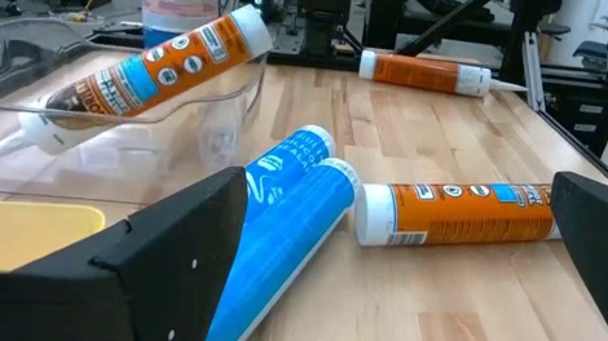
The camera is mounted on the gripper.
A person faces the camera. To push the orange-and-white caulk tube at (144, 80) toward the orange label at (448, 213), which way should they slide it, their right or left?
Left

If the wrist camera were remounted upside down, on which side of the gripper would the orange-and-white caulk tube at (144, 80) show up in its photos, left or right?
Right

